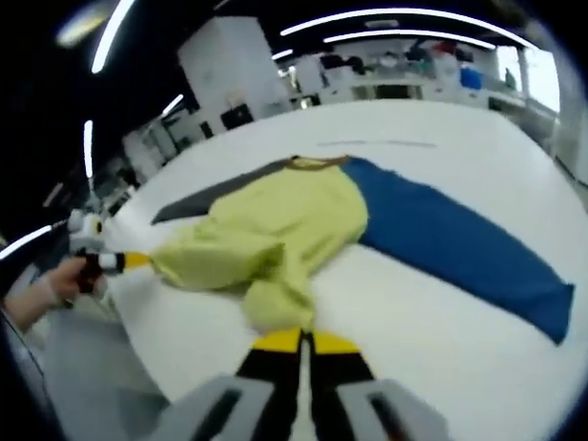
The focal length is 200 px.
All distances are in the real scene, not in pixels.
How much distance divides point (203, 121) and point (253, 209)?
3.432 m

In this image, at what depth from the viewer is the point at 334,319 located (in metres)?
0.163

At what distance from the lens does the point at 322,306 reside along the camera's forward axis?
0.176m

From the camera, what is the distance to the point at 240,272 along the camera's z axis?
20.1 cm

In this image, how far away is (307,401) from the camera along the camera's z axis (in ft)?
0.362

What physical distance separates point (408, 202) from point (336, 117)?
1.903 ft

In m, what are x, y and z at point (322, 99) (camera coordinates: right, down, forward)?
(0.320, -1.459, 2.075)

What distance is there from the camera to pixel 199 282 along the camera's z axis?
233mm

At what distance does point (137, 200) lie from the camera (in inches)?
37.66

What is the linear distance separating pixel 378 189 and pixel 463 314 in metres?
0.204

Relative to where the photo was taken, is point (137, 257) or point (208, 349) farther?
point (137, 257)

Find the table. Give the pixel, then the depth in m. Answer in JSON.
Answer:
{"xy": [446, 363], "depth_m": 0.093}

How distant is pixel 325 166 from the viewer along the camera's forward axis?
0.369 m

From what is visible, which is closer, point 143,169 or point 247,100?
point 247,100

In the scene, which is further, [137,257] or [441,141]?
[441,141]

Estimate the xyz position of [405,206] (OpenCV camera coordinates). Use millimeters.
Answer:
(143, -20, 230)

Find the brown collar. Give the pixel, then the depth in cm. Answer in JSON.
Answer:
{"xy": [311, 161], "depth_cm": 40.5}

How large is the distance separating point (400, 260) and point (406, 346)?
90 millimetres

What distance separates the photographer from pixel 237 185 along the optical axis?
1.468 feet

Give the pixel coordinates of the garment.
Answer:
(274, 238)

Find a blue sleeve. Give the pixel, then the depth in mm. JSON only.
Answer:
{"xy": [455, 242], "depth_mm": 166}
